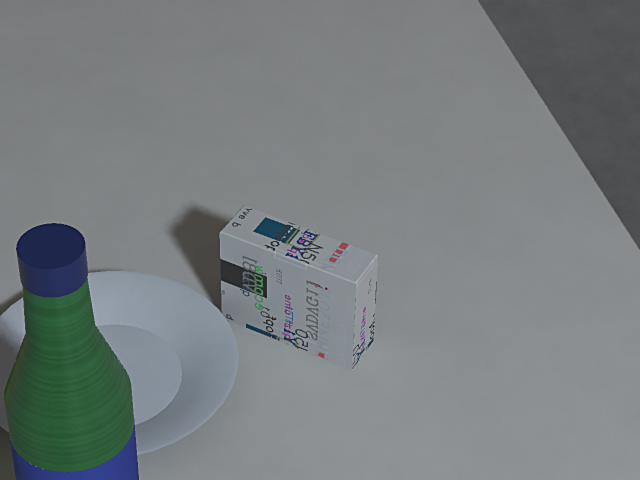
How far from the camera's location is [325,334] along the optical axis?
1.003 metres

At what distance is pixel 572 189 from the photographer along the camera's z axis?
3.737ft

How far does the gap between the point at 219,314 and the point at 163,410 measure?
74 millimetres

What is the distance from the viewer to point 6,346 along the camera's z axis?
1.002m

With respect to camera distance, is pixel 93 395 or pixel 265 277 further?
pixel 265 277

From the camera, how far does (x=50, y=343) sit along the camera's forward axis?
0.763 m

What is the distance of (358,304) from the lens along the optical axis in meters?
0.980

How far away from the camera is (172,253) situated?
3.558ft

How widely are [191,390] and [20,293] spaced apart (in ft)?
0.465

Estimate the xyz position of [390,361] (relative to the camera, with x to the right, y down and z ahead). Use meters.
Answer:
(0.042, 0.072, 1.017)

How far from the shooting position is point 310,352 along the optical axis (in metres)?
1.019

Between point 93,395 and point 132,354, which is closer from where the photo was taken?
point 93,395

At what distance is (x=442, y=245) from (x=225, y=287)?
0.511 ft

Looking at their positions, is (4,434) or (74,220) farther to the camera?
(74,220)

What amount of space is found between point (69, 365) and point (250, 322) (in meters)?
0.269

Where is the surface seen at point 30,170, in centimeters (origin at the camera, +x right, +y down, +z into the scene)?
(-19.4, -4.7, 114.3)

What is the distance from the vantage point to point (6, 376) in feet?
3.234
